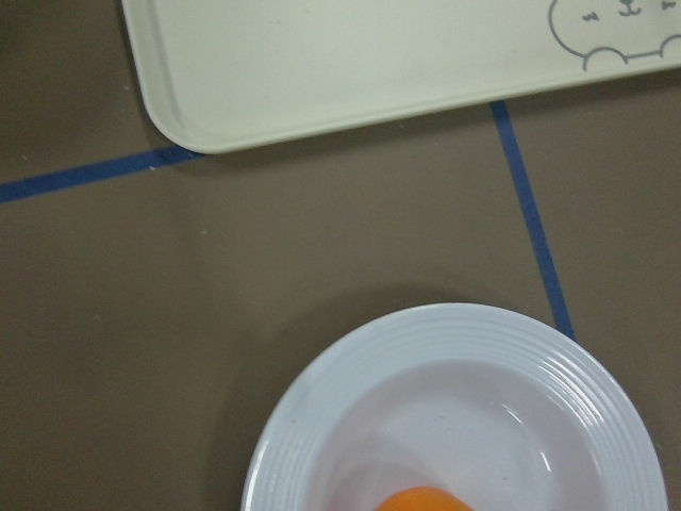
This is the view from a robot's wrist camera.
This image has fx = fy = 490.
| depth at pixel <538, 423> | 10.8 in |
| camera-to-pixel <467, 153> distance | 11.9 in |
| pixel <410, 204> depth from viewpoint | 11.7 in |
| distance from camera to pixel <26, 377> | 10.5 in |
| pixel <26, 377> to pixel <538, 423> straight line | 11.1 in |
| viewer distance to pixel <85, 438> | 10.5 in |
